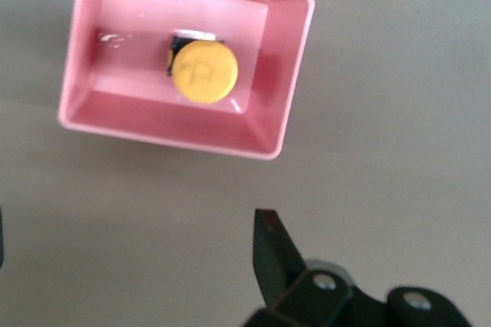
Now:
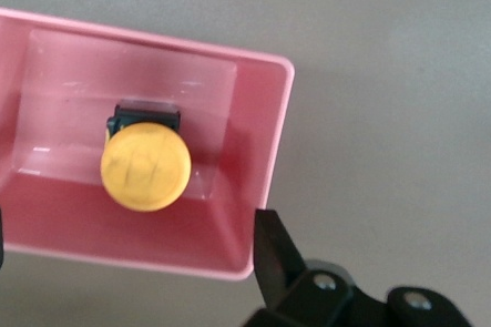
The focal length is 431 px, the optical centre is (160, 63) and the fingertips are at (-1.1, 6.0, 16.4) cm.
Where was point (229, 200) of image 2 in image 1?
[260, 107]
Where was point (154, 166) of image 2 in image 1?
[212, 70]
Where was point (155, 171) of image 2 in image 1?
[212, 73]
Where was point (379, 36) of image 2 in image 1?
out of view
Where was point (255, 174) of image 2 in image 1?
[282, 85]
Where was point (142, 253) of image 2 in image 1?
[197, 140]
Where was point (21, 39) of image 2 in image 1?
out of view
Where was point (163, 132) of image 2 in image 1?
[218, 46]
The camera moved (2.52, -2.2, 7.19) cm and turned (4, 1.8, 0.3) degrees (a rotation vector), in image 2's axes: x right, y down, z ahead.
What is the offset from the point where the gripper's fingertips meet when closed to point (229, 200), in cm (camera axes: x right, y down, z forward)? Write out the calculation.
Same point in image 1: (260, 107)
Lens distortion: small
Corrected for the turn = (260, 107) rotated by (-4, -1.8, -0.3) degrees = (247, 137)
Parallax in y = 137 − 200 = -63 px
Pixels from centre = 137 − 63 = 74 px
Depth = (focal length × move down − pixels from centre × move ahead) / parallax = (431 × (-2.2) − 74 × 7.19) / (-63) = (-948.2 − 532.06) / (-63) = -1480.26 / (-63) = 23.5 cm
Right of the camera = (x − centre x) × depth / focal length = (229 − 160) × 23.5 / 431 = 3.8 cm
Down from the camera = (y − centre y) × depth / focal length = (200 − 63) × 23.5 / 431 = 7.5 cm
Offset = (right, down, depth) − fingertips = (3.8, 7.5, 23.5) − (-1.1, 6.0, 16.4) = (4.9, 1.5, 7.1) cm
Between the fingers? no
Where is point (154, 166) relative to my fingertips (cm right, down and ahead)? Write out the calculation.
Same point in image 1: (212, 70)
Lens distortion: small
Corrected for the turn = (212, 70) rotated by (-4, -1.8, -0.3) degrees = (199, 100)
Parallax in y = 100 − 166 = -66 px
Pixels from centre = 100 − 63 = 37 px
Depth = (focal length × move down − pixels from centre × move ahead) / parallax = (431 × (-2.2) − 37 × 7.19) / (-66) = (-948.2 − 266.03) / (-66) = -1214.23 / (-66) = 18.4 cm
Right of the camera = (x − centre x) × depth / focal length = (154 − 160) × 18.4 / 431 = -0.3 cm
Down from the camera = (y − centre y) × depth / focal length = (166 − 63) × 18.4 / 431 = 4.4 cm
Offset = (right, down, depth) − fingertips = (-0.3, 4.4, 18.4) − (-1.1, 6.0, 16.4) = (0.8, -1.6, 2.0) cm
Between the fingers? no
